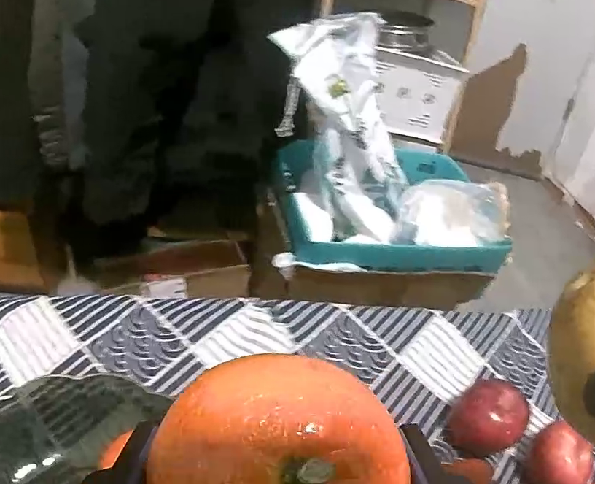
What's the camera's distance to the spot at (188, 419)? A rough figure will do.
Approximately 9cm.
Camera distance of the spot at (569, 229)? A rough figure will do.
Approximately 160cm.
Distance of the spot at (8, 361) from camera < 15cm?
No.
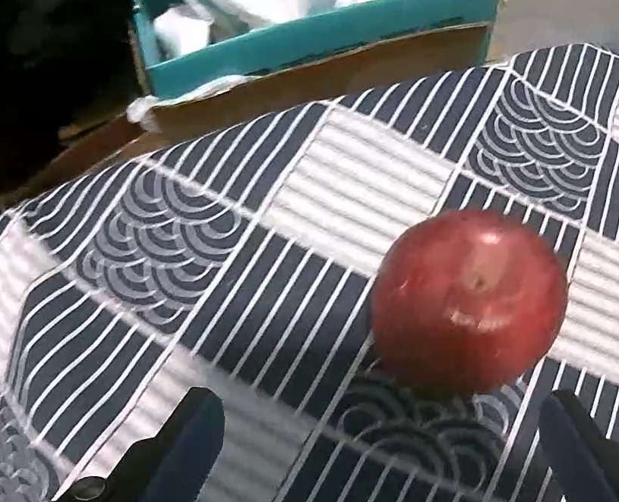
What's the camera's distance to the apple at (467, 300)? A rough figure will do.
Approximately 14cm.
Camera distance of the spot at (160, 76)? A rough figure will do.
Approximately 35cm.
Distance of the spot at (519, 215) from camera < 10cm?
No.
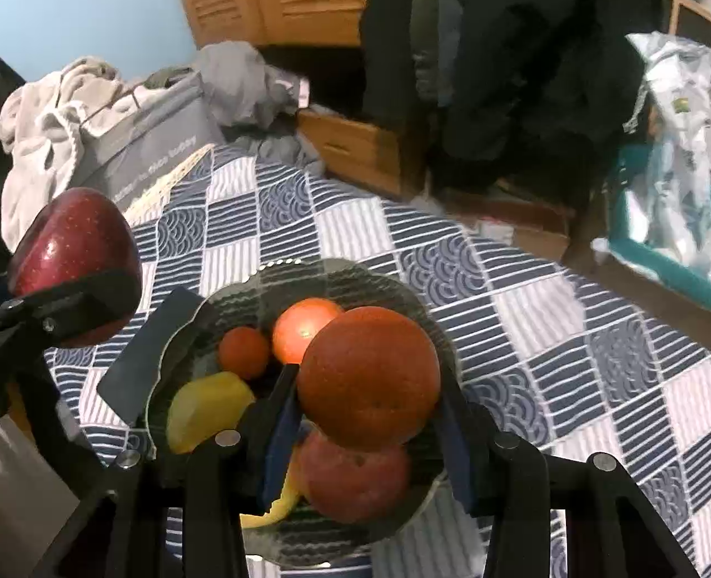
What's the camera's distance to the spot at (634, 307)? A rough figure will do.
Approximately 25cm.
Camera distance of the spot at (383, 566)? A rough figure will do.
Approximately 18cm.
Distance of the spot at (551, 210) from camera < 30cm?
No.
